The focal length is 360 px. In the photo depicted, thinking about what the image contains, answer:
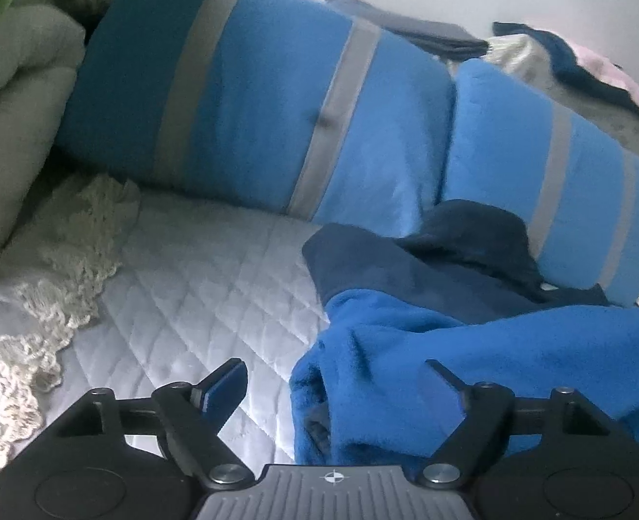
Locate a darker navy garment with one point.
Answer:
(434, 266)

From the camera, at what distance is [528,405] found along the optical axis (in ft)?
0.268

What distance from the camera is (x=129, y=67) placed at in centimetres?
36.5

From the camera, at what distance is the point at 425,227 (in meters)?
0.470

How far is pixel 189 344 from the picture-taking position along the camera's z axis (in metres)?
0.273

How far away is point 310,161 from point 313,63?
13.5cm

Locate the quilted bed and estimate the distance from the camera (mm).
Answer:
(196, 271), 358 mm

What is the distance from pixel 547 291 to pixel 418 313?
0.333m

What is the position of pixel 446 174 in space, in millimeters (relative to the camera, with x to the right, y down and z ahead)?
(196, -135, 529)

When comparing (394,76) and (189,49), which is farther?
(394,76)

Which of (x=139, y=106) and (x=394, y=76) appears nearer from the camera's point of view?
(x=139, y=106)

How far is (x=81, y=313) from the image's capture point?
10.06 inches

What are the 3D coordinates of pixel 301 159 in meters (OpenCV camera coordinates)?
(-0.024, -0.131, 0.460)

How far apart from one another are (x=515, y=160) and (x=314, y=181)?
12.80 inches

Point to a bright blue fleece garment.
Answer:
[502,378]

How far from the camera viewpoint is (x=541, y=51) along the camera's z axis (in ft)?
1.781

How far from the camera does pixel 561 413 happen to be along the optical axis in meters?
0.072

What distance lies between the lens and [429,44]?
0.546 metres

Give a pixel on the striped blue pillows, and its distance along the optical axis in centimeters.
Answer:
(254, 101), 42.3 centimeters

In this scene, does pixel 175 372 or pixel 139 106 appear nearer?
pixel 175 372

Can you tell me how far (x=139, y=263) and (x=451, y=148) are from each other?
463mm
